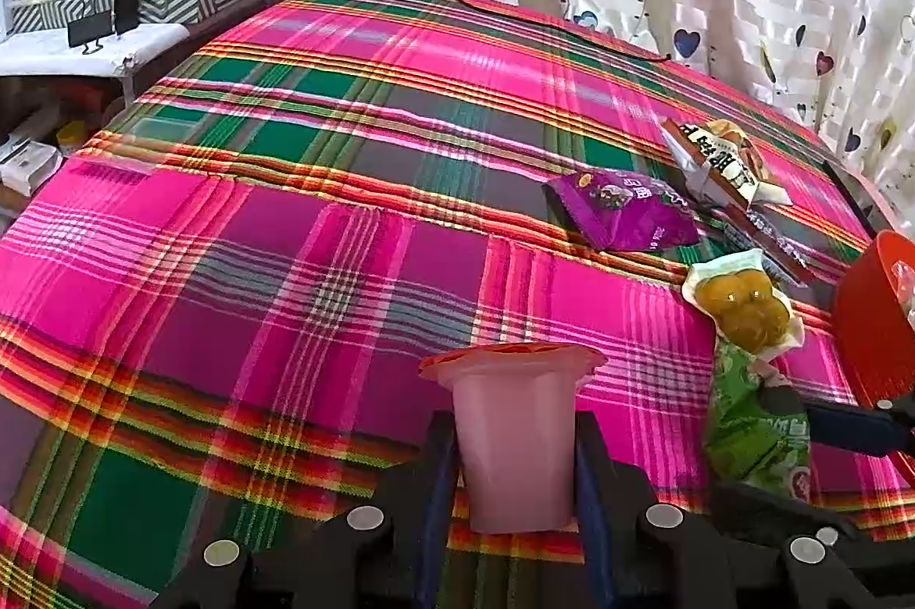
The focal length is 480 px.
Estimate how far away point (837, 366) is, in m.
0.239
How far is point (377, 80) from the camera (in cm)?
29.6
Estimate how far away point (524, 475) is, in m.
0.103
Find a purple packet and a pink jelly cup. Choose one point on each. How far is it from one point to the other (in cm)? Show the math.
Purple packet: pixel (621, 211), depth ≈ 21.9 cm
Pink jelly cup: pixel (512, 391), depth ≈ 10.4 cm
Gap across the image ≈ 8.2 cm
Depth gap = 21.9 - 10.4 = 11.5 cm
Straight-line distance = sqrt(gap across the image^2 + depth gap^2) = sqrt(8.2^2 + 11.5^2) = 14.1 cm
